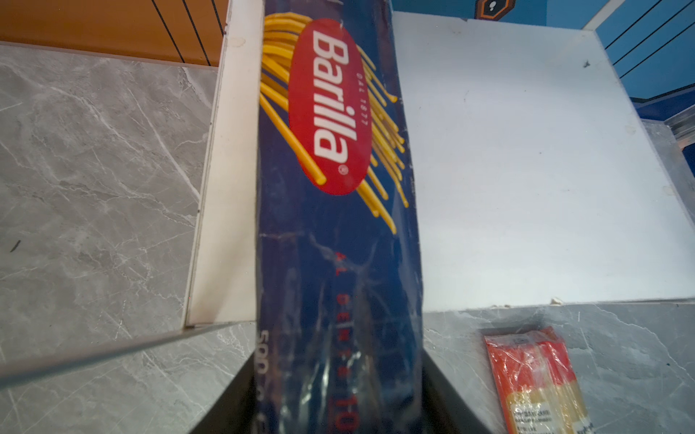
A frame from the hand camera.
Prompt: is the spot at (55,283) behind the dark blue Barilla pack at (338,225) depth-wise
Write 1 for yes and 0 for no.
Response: 1

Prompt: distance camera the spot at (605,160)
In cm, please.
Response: 16.0 centimeters.

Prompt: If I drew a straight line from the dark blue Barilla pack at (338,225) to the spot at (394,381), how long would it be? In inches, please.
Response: 1.7 inches.

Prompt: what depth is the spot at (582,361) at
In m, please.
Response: 0.279 meters.

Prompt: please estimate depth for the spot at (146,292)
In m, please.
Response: 0.251 meters.

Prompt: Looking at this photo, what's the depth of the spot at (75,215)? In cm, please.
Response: 26.6 centimeters.

